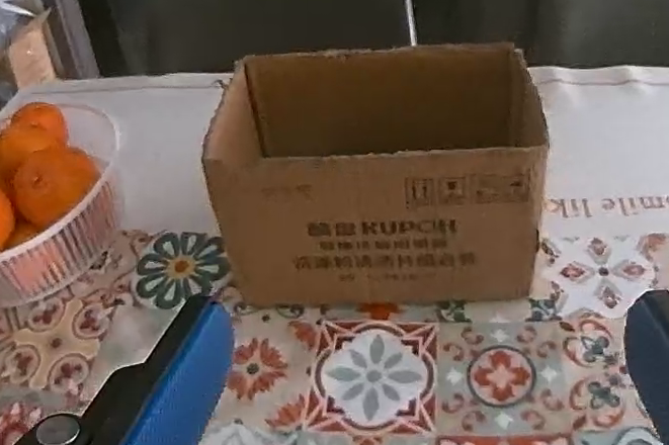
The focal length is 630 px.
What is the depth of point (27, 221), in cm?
46.0
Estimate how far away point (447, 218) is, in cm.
42.1
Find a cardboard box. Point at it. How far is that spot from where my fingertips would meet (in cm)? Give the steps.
Where the fingertips would meet: pixel (431, 307), depth ≈ 12.9 cm
Cardboard box: pixel (363, 175), depth ≈ 39.8 cm
Ahead = object depth − fingertip depth = 39.8 − 12.9 = 26.9 cm
Right of the fingertips ≈ -4.1 cm
Down from the fingertips ≈ -1.1 cm
Straight-line distance = √(ahead² + right² + down²) = √(26.9² + (-4.1)² + (-1.1)²) = 27.2 cm
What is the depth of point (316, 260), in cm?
44.4
